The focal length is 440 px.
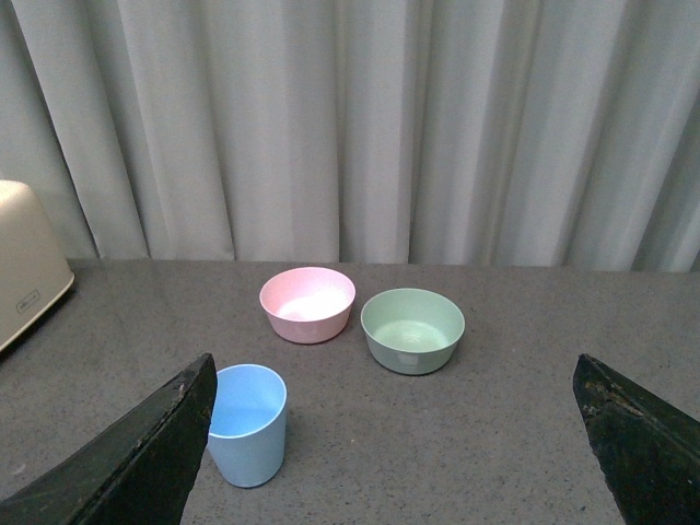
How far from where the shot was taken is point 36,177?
63.8cm

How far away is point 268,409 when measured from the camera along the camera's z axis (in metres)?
0.40

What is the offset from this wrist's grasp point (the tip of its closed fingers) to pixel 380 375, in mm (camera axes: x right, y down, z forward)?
(25, 98, 387)

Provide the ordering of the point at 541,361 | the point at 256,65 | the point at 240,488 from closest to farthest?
the point at 240,488, the point at 541,361, the point at 256,65

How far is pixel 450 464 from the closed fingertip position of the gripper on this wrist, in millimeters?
340

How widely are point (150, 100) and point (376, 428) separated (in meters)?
0.50

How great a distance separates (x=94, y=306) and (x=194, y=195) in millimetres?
210

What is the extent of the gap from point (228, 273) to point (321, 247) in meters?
0.15

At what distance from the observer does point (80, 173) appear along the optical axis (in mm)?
625

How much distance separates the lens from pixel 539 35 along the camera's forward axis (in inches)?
22.22

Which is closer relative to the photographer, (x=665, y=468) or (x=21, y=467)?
(x=665, y=468)

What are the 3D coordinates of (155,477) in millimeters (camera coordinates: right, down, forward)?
(-33, 36, 74)

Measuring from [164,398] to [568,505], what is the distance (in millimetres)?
391

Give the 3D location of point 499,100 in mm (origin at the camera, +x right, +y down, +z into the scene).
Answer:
(203, -229, 592)

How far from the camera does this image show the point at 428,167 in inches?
25.82

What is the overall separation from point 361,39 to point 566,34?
263mm

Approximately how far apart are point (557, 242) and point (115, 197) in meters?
0.69

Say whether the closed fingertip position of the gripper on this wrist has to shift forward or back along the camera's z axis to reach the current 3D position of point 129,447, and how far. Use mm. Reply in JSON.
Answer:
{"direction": "back", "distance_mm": 31}

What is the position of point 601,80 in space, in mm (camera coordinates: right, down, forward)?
(325, -243, 560)

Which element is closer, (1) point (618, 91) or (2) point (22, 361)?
(2) point (22, 361)

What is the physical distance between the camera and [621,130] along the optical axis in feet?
2.04

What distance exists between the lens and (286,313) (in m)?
0.58

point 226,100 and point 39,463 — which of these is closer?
point 39,463

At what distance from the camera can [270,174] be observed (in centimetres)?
63.7

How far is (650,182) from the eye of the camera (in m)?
0.63

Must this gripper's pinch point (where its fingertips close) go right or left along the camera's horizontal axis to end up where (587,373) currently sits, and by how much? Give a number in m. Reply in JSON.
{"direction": "right", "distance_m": 0.044}

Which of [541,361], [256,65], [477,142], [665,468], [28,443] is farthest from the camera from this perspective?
[477,142]
